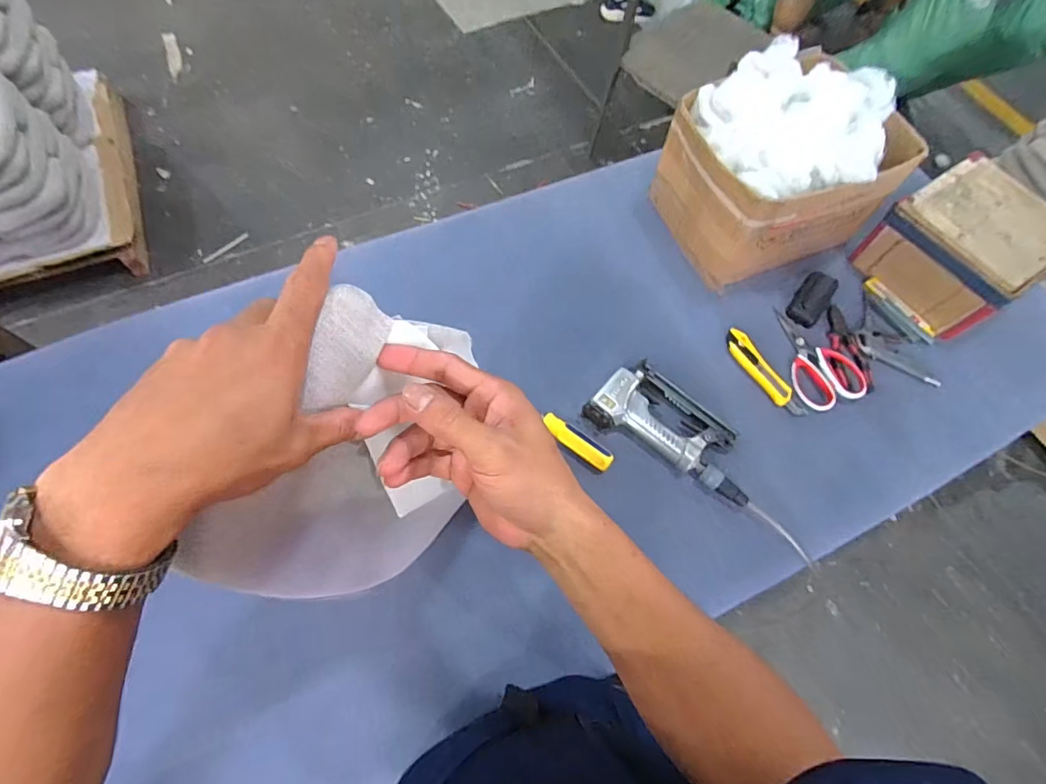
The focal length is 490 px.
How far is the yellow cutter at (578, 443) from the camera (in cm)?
70.0
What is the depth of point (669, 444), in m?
0.696
